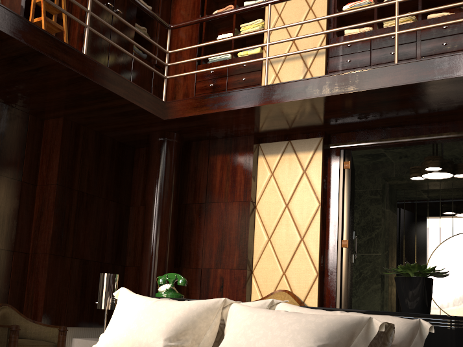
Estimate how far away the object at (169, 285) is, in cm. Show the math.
Edges: (157, 283), (186, 283)
True span: about 15.6 cm
Apparent span = 186 - 157 = 29 px
Focal length: about 580 px
Distance = focal length * true span / apparent span = 580 * 15.6 / 29 = 312.0 cm
